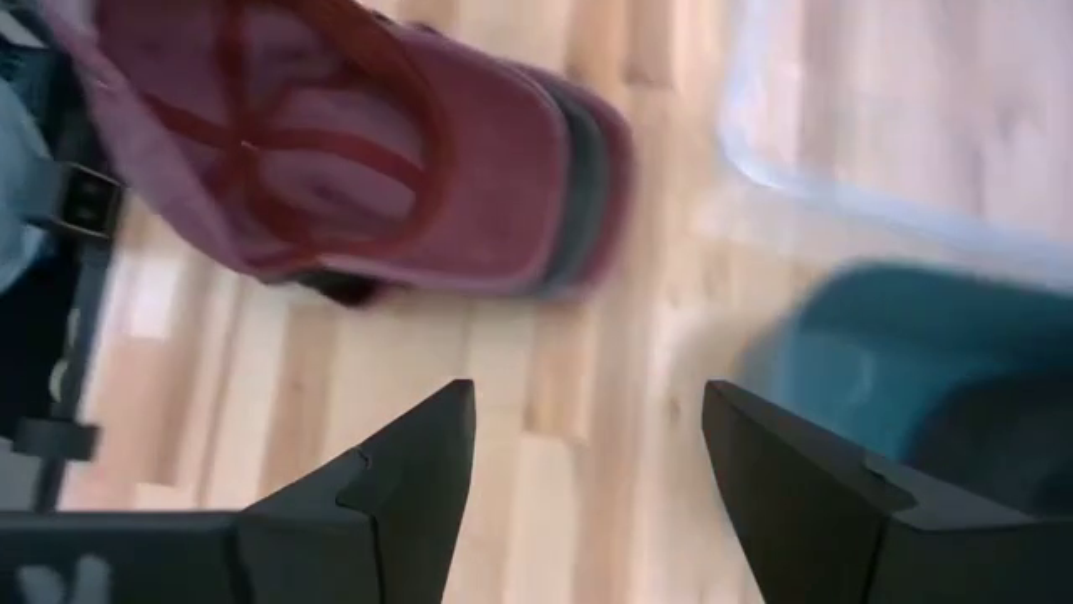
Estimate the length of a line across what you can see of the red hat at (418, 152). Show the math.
Real size ≈ 29.7 cm
Edge pixels: (108, 152), (631, 152)
Size in the image = 631 - 108 = 523 px
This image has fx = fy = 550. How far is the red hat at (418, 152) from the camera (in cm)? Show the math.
Depth = focal length * real size / size in the image = 550 * 29.7 / 523 = 31.2 cm
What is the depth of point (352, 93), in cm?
36.3
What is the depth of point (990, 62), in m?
0.395
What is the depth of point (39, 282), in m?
0.395
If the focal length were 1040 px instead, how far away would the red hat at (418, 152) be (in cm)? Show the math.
Depth = focal length * real size / size in the image = 1040 * 29.7 / 523 = 59.1 cm
